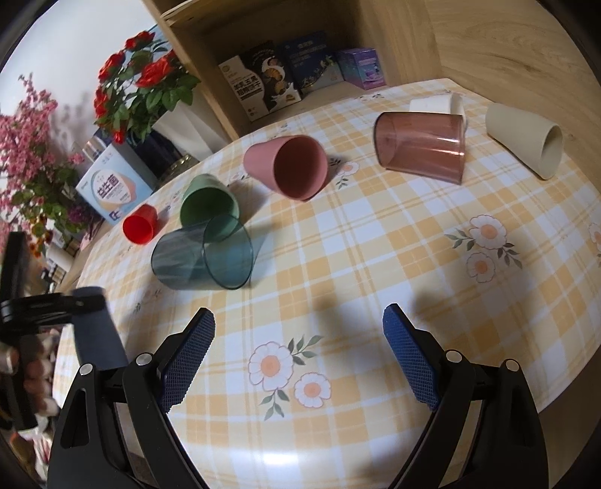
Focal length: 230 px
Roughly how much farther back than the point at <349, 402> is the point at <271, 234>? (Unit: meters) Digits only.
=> 0.124
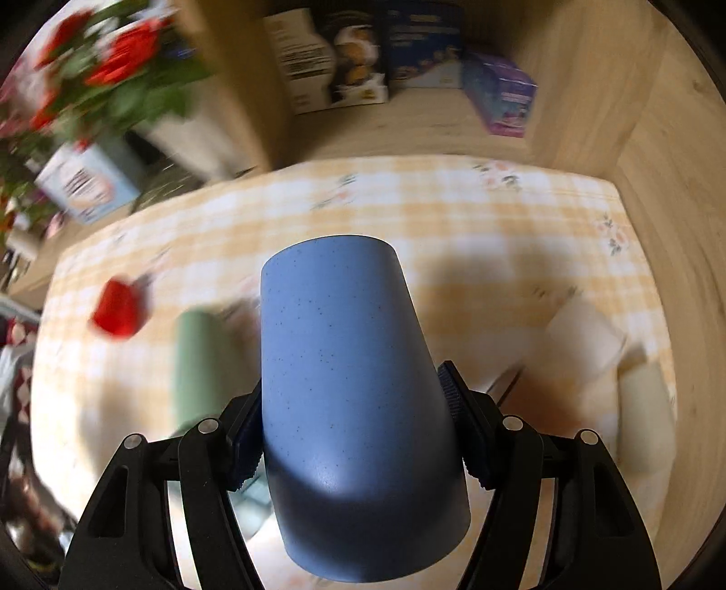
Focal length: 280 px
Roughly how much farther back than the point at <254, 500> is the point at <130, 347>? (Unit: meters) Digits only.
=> 0.127
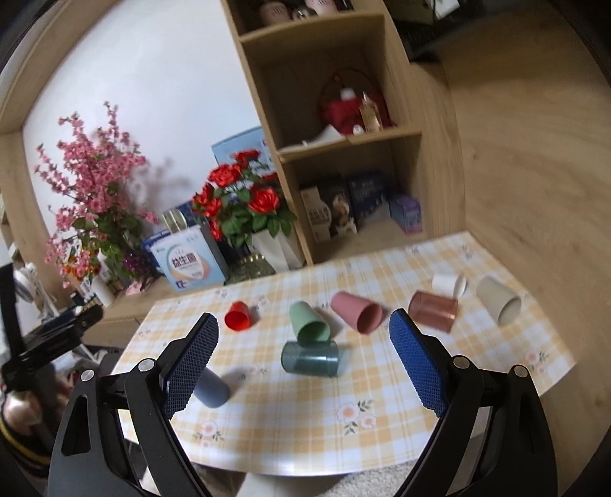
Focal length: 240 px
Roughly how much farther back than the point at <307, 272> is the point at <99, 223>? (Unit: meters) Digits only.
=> 0.118
